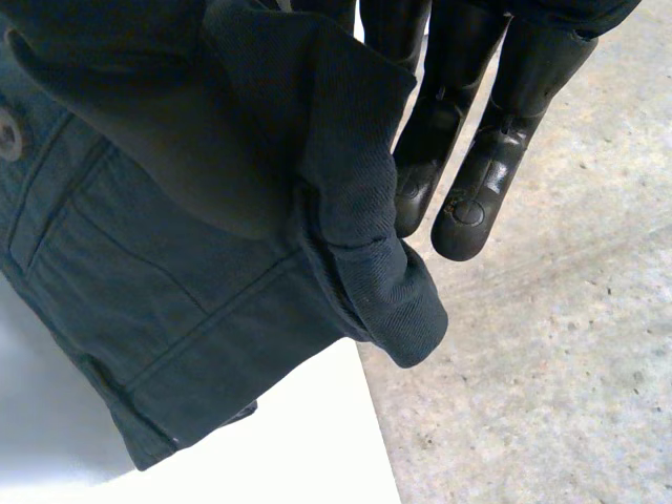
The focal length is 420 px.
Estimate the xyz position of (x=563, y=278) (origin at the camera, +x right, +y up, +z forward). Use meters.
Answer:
(0.379, -0.050, 0.675)

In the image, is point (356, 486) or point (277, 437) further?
point (356, 486)

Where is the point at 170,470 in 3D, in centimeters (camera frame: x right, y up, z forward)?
(-11.5, -15.9, 29.2)

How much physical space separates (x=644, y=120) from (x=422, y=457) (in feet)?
2.223

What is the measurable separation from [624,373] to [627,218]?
0.243 metres

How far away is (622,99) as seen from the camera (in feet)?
2.346

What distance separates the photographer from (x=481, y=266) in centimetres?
73.5

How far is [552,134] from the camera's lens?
2.453 ft

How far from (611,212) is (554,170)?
11.6 centimetres

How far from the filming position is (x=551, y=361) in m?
0.647

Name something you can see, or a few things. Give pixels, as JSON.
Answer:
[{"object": "shorts", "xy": [159, 264]}]

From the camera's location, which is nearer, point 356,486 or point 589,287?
point 356,486

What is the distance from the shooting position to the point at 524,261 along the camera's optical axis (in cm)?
70.7

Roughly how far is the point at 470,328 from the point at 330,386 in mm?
275

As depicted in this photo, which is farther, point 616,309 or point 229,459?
point 616,309

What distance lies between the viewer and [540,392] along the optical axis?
0.641 metres

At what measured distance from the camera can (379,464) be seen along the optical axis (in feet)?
2.139

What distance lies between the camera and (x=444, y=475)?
2.170ft
